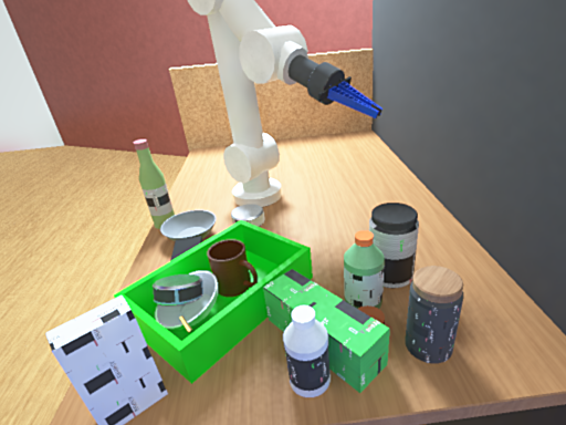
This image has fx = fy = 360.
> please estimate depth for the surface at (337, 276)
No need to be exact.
726 mm
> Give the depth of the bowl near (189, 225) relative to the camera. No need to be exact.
958 mm
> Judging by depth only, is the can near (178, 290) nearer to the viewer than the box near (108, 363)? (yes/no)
no
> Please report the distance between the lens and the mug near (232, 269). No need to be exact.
672 mm
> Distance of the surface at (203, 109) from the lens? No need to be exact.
1479 mm
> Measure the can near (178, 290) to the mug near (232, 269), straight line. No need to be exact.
105 mm
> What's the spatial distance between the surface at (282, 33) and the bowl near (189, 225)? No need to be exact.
516 mm
